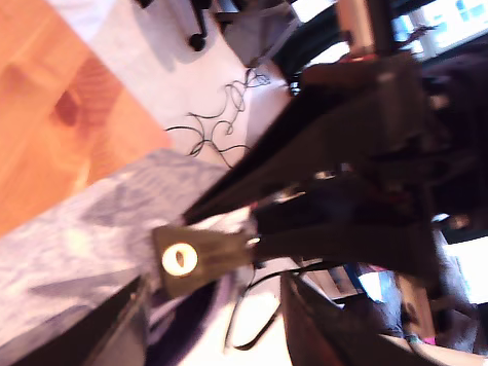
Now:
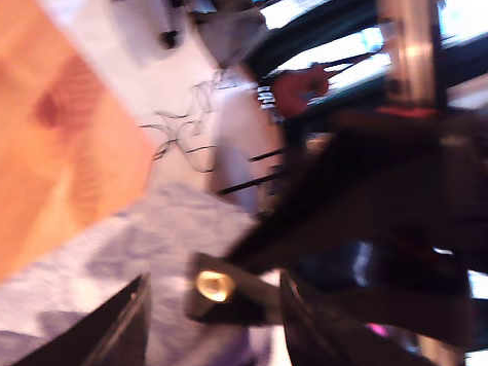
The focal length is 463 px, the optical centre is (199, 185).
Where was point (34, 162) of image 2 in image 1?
[54, 159]
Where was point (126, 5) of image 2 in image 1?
[153, 11]
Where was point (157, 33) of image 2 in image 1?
[185, 36]
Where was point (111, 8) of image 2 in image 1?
[138, 15]
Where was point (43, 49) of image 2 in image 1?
[60, 54]
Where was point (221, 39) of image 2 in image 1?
[248, 38]
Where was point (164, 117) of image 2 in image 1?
[197, 118]
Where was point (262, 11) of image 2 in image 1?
[291, 6]
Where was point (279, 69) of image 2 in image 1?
[311, 63]
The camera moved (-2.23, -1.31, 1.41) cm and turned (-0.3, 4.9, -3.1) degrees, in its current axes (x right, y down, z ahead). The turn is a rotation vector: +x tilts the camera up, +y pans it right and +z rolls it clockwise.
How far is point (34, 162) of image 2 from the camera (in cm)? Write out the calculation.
In image 1: (54, 159)
Lens distortion: small
Corrected for the turn = (54, 159) rotated by (0.3, -4.9, 3.1) degrees = (11, 147)
Shift in x = 11 − 34 = -23 px
Pixels from centre = 11 − 199 = -188 px
Depth = (focal length × move right − pixels from centre × move ahead) / shift = (463 × (-2.23) − (-188) × 1.41) / (-23) = (-1032.49 − (-265.08)) / (-23) = -767.41 / (-23) = 33.4 cm
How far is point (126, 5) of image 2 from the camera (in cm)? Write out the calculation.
In image 1: (153, 11)
Lens distortion: small
Corrected for the turn = (153, 11) rotated by (0.3, -4.9, 3.1) degrees = (122, 3)
Shift in x = 122 − 126 = -4 px, too small to triangulate
Estimated depth ≈ 218.3 cm
